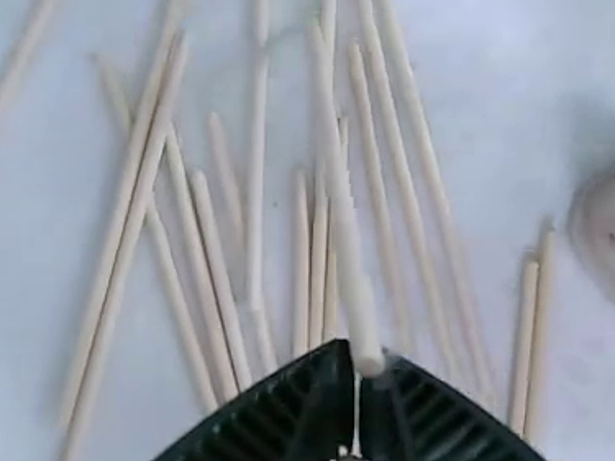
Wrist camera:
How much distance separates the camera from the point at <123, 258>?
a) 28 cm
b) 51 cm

a

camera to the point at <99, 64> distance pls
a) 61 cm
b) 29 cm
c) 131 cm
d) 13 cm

b

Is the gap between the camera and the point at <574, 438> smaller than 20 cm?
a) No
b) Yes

a

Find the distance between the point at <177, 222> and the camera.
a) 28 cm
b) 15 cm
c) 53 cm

a

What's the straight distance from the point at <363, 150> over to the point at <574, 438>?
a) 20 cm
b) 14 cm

b

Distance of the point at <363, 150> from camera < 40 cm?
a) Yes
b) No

a

